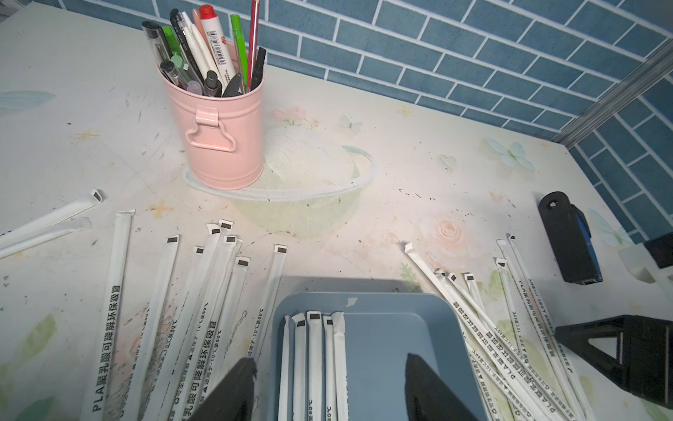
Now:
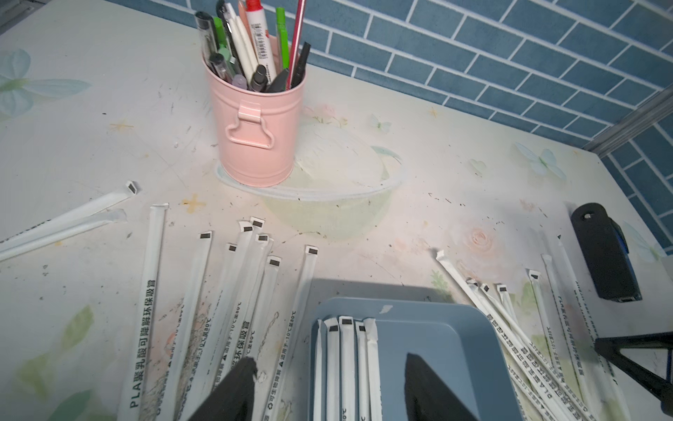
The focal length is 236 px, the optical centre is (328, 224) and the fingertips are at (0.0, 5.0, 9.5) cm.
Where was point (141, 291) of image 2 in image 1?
[106, 297]
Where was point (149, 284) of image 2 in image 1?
[114, 290]
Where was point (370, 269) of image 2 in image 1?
[339, 264]
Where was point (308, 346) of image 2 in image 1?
[275, 341]
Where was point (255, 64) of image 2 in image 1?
[213, 70]
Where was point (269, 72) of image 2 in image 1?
[226, 77]
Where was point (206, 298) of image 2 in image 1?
[173, 301]
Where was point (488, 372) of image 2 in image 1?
[453, 358]
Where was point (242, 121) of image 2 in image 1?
[200, 126]
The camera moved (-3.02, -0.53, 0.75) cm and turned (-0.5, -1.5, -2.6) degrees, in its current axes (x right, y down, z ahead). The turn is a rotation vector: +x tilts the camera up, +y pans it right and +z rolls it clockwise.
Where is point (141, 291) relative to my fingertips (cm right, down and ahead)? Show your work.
In image 1: (106, 297)
Lens distortion: small
Without the rotation = (106, 297) rotated by (0.5, 1.5, 2.6) degrees = (115, 283)
Disparity in x = 115 - 141 = -26 px
Pixels from centre = 115 - 328 = -213 px
Depth = (focal length · move right - pixels from centre · move ahead) / disparity = (236 · (-3.02) - (-213) · 0.75) / (-26) = (-712.72 - (-159.75)) / (-26) = -552.97 / (-26) = 21.3 cm
Right of the camera ≈ -16.9 cm
Down from the camera ≈ 5.5 cm
From the fingertips = (right, down, depth) - fingertips = (-16.9, 5.5, 21.3) - (0.0, 5.0, 9.5) = (-16.9, 0.5, 11.8) cm
If I closed now, would that point be between the fingertips? no
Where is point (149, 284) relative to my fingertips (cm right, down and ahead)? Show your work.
In image 1: (114, 290)
Lens distortion: small
Without the rotation = (114, 290) rotated by (0.5, 1.5, 2.6) degrees = (123, 277)
Disparity in x = 123 - 149 = -26 px
Pixels from centre = 123 - 328 = -205 px
Depth = (focal length · move right - pixels from centre · move ahead) / disparity = (236 · (-3.02) - (-205) · 0.75) / (-26) = (-712.72 - (-153.75)) / (-26) = -558.97 / (-26) = 21.5 cm
Right of the camera ≈ -16.3 cm
Down from the camera ≈ 5.0 cm
From the fingertips = (right, down, depth) - fingertips = (-16.3, 5.0, 21.5) - (0.0, 5.0, 9.5) = (-16.3, 0.0, 12.0) cm
If I closed now, would that point be between the fingertips? no
